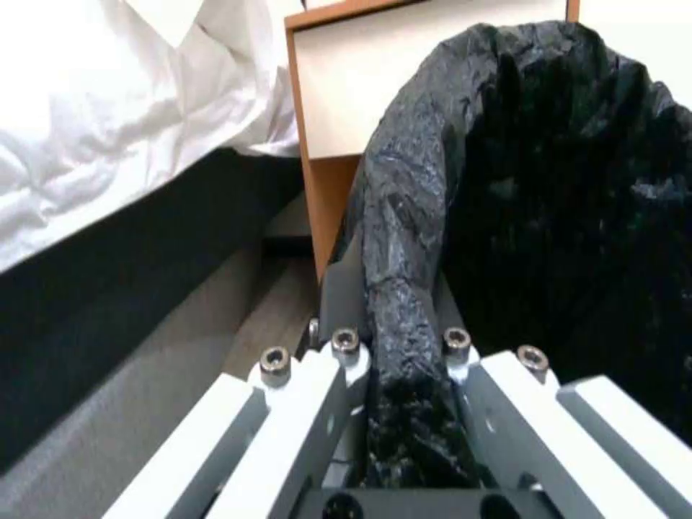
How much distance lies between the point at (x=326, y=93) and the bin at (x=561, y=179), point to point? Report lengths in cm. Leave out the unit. 42.1
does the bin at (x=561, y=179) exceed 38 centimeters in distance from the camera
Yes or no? No
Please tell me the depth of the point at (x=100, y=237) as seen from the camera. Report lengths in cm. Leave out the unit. 33.6
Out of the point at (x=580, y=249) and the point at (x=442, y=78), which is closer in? point at (x=442, y=78)
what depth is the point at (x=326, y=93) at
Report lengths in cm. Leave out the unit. 54.1
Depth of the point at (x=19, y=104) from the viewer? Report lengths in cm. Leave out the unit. 23.6
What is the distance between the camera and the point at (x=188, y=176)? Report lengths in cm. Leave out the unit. 44.6
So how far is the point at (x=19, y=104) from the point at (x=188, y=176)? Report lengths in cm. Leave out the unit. 21.1
